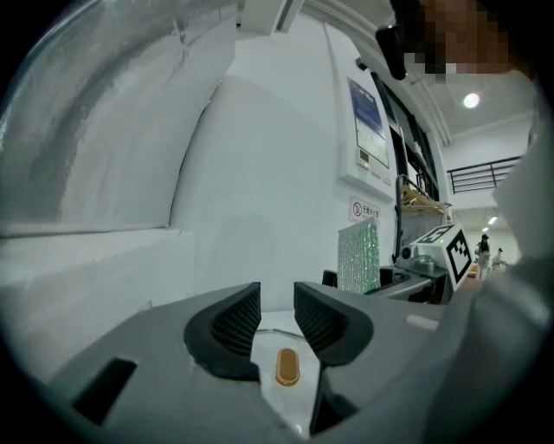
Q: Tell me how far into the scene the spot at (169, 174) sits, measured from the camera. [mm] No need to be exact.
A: 244 mm
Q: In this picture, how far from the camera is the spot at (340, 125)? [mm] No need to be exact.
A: 553 mm
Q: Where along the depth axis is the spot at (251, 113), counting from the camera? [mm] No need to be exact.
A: 410 mm
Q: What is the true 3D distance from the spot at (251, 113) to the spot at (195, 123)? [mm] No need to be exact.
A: 225 mm
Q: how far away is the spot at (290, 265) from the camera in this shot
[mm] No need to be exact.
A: 440 mm
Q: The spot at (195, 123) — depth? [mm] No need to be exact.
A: 286 mm
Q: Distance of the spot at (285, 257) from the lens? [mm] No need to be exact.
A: 435 mm
